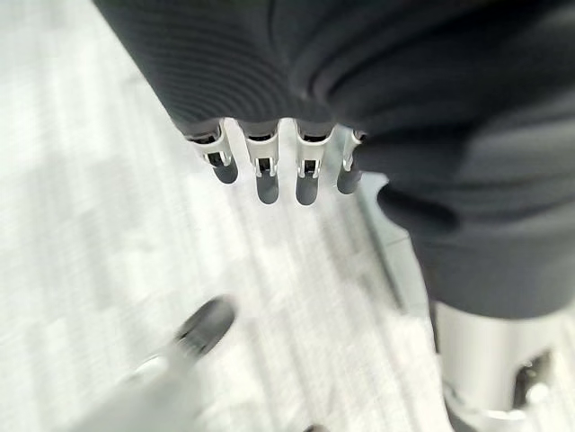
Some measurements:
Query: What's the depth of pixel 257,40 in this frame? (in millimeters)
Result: 50
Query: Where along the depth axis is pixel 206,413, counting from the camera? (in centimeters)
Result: 42.5
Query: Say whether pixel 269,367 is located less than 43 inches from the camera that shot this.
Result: yes
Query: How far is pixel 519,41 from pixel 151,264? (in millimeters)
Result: 502
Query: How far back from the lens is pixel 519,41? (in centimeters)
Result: 4.2
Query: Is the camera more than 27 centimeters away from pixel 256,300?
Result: yes
